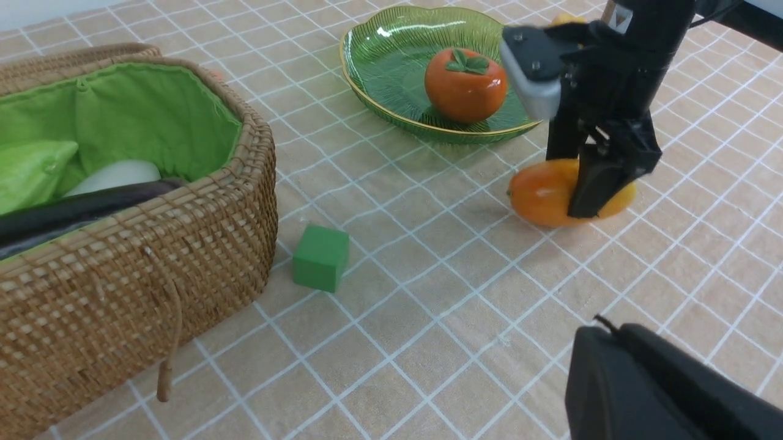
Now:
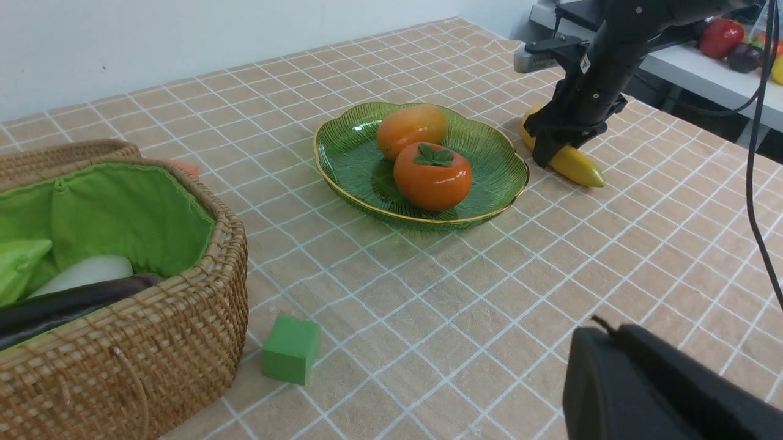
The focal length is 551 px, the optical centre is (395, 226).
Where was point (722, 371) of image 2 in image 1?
[760, 292]
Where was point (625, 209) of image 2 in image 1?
[667, 124]
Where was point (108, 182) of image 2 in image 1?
[131, 83]
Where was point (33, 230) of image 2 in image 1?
[59, 131]
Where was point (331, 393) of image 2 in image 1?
[361, 301]
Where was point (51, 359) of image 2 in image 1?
[83, 256]
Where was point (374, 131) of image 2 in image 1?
[403, 38]
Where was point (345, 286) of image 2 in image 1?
[373, 198]
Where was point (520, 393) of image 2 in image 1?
[551, 306]
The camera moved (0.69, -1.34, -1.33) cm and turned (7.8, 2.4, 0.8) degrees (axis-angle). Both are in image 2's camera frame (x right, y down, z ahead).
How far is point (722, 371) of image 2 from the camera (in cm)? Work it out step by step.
In image 1: (760, 292)
Lens distortion: small
Corrected for the turn = (760, 292) rotated by (-7.8, -2.4, -0.8) degrees = (738, 362)
Parallax in x = 738 - 722 = 16 px
Pixels from centre = 738 - 395 = 343 px
Depth = (focal length × move right - pixels from centre × move ahead) / parallax = (551 × 0.69 - 343 × (-1.33)) / 16 = (380.19 - (-456.19)) / 16 = 836.38 / 16 = 52.3 cm
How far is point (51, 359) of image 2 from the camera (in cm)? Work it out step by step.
In image 1: (83, 256)
Lens distortion: small
Corrected for the turn = (83, 256) rotated by (-7.8, -2.4, -0.8) degrees = (47, 339)
Parallax in y = 339 - 359 = -20 px
Pixels from centre = 339 - 226 = 113 px
Depth = (focal length × move down - pixels from centre × move ahead) / parallax = (551 × (-1.34) - 113 × (-1.33)) / (-20) = (-738.34 - (-150.29)) / (-20) = -588.05 / (-20) = 29.4 cm
